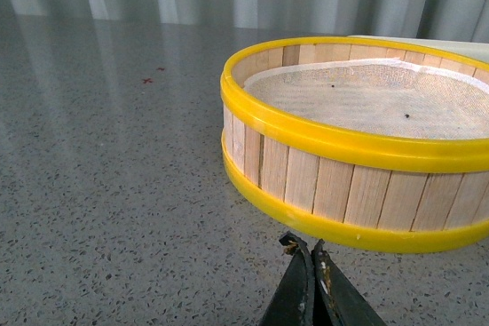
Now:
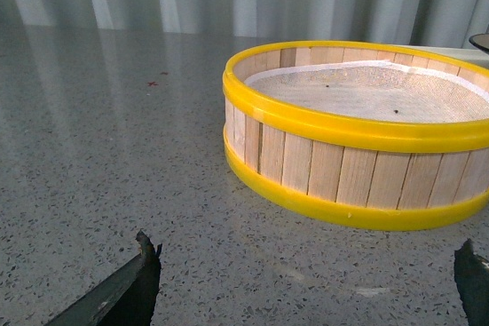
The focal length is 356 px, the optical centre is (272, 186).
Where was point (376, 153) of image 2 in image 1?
[390, 172]
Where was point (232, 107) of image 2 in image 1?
[231, 114]
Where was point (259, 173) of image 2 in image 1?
[260, 188]
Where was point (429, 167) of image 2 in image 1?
[448, 187]
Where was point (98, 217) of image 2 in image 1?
[84, 237]
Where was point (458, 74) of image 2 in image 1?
[474, 74]
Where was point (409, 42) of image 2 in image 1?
[416, 34]
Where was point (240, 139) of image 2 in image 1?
[240, 150]
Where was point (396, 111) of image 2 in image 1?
[407, 115]
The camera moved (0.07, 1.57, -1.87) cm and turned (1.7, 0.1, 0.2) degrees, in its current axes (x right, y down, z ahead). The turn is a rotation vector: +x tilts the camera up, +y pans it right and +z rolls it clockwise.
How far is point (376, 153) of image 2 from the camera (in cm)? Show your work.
In image 1: (390, 172)
Lens distortion: small
Without the rotation = (390, 172) rotated by (-1.7, -0.1, -0.2) degrees = (389, 182)
Disparity in y = 182 − 153 = 29 px
Pixels from centre = 182 − 186 = -4 px
Depth = (focal length × move down − pixels from centre × move ahead) ÷ disparity = (356 × 1.57 − (-4) × (-1.87)) ÷ 29 = (558.92 − 7.48) ÷ 29 = 551.44 ÷ 29 = 19.0 cm
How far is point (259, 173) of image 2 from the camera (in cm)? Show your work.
In image 1: (260, 188)
Lens distortion: small
Without the rotation = (260, 188) rotated by (-1.7, -0.1, -0.2) degrees = (259, 199)
Disparity in y = 199 − 173 = 26 px
Pixels from centre = 199 − 186 = 13 px
Depth = (focal length × move down − pixels from centre × move ahead) ÷ disparity = (356 × 1.57 − 13 × (-1.87)) ÷ 26 = (558.92 − (-24.31)) ÷ 26 = 583.23 ÷ 26 = 22.4 cm
